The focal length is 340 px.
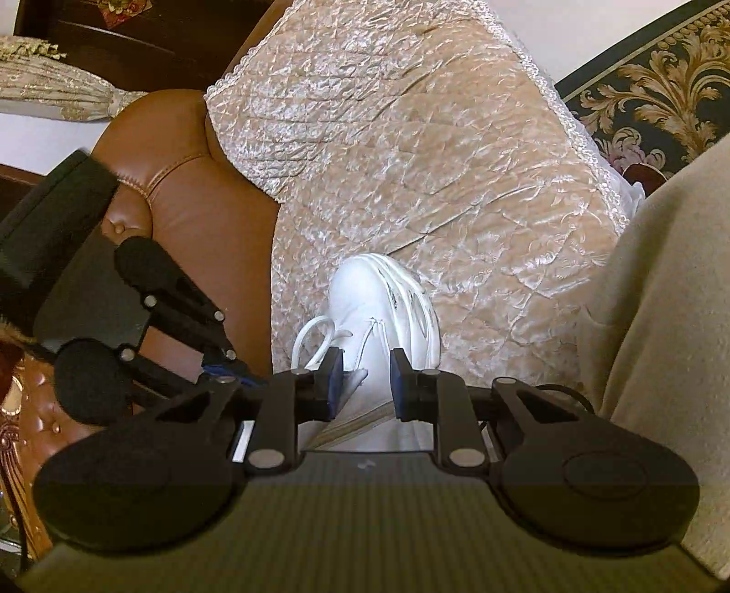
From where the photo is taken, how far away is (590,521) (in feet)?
0.12

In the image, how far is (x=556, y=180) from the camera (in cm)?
25.7

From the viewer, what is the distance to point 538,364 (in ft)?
0.76

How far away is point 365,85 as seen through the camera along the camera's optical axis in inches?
19.03

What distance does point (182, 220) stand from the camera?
61.1cm

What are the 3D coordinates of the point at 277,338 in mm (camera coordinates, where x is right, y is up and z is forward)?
(-155, -82, 558)

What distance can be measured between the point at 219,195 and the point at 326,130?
266 millimetres

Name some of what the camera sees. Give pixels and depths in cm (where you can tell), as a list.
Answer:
- dark patterned carpet [639,91]
- shoe [378,300]
- brown leather sofa [182,182]: 63.1 cm

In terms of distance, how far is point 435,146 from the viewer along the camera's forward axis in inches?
14.04

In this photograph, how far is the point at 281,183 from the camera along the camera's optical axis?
0.66 metres

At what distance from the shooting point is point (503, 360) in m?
0.25

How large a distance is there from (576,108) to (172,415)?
85.7cm

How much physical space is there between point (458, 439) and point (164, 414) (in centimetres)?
6.7

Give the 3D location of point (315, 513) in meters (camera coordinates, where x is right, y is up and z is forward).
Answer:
(-0.008, -0.035, 0.044)

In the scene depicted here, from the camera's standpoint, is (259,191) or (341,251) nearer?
(341,251)

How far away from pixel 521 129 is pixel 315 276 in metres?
0.34

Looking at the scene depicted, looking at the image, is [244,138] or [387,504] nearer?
[387,504]

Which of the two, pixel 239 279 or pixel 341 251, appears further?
pixel 239 279
